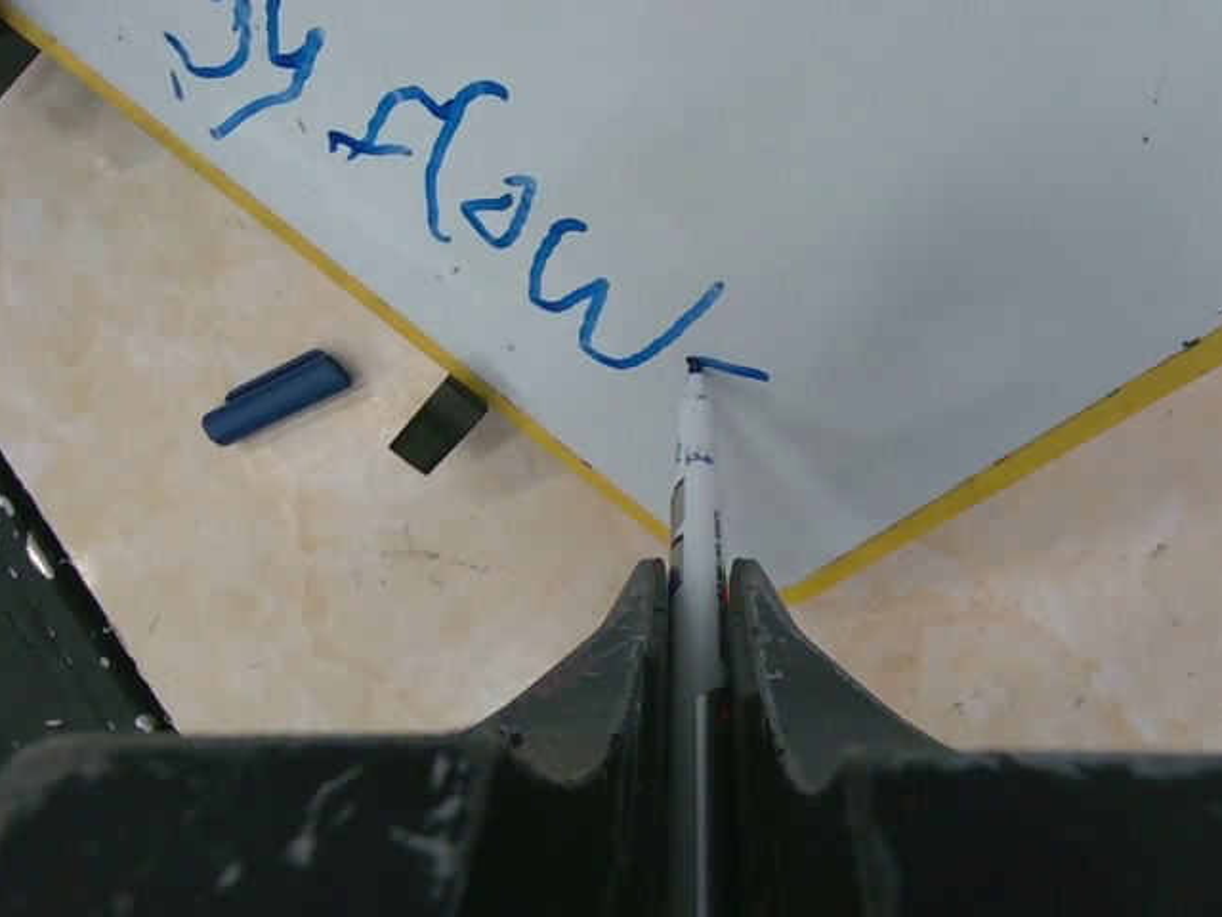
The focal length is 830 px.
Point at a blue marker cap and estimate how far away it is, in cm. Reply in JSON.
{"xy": [310, 377], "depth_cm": 23.2}
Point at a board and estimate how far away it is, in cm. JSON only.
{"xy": [934, 209], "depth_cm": 13.1}
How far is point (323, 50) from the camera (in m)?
0.17
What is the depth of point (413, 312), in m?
0.21
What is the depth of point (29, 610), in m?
0.24
